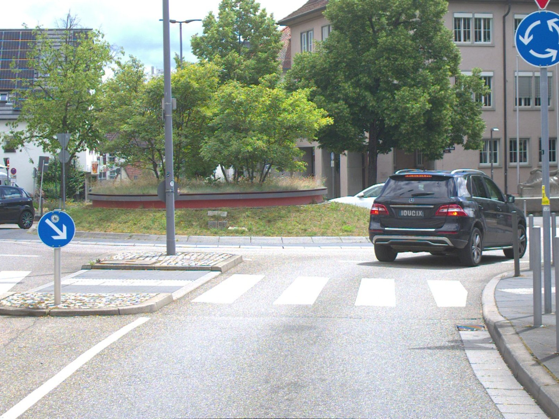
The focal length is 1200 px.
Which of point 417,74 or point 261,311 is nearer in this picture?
point 261,311

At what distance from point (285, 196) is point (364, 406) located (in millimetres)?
24006

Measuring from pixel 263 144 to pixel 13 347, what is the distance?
21290 millimetres

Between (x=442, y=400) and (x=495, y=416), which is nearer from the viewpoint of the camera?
(x=495, y=416)

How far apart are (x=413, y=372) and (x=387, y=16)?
49.9 m

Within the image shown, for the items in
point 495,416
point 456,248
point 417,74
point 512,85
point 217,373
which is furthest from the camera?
point 512,85

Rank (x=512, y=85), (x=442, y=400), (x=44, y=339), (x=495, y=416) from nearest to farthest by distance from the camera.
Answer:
(x=495, y=416) < (x=442, y=400) < (x=44, y=339) < (x=512, y=85)

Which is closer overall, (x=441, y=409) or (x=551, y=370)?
(x=441, y=409)

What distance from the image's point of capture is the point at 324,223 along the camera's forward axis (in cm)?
3122

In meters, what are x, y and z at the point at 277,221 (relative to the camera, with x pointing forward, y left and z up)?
(31.01, 0.06, -0.31)

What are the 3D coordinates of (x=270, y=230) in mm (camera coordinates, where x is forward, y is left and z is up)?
(30241, 236, -525)

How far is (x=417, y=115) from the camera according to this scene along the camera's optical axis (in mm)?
54024

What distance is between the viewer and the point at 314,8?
77593mm

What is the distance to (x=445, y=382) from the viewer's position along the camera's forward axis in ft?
30.5

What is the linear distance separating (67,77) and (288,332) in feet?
157

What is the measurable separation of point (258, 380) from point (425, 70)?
1891 inches

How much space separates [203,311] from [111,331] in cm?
224

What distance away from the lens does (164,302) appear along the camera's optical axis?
13773 mm

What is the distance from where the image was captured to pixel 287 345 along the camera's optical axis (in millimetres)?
11123

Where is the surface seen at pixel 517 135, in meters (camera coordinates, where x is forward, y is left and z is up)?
(68.31, -13.56, 4.20)

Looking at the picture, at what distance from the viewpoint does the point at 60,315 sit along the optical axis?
12.7 meters

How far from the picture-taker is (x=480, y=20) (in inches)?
2652

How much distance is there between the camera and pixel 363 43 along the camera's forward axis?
57240 mm
